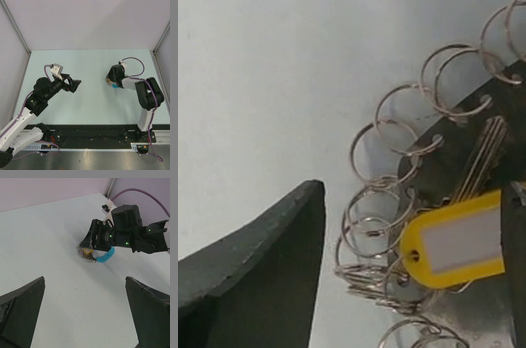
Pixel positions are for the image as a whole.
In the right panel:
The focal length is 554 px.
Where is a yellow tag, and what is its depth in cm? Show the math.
Position in the image: (451, 242)
Edges: (445, 206), (467, 280)
Size in pixels = √((467 - 445)² + (280 - 206)²) = 77 px
Actual size ≈ 2.3 cm
Depth = focal length · actual size / size in pixels = 554 · 2.3 / 77 = 16.5 cm
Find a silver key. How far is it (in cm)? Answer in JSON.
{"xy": [484, 159], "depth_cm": 16.1}
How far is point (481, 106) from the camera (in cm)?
16.0
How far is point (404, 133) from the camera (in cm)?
17.7
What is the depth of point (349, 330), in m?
0.189
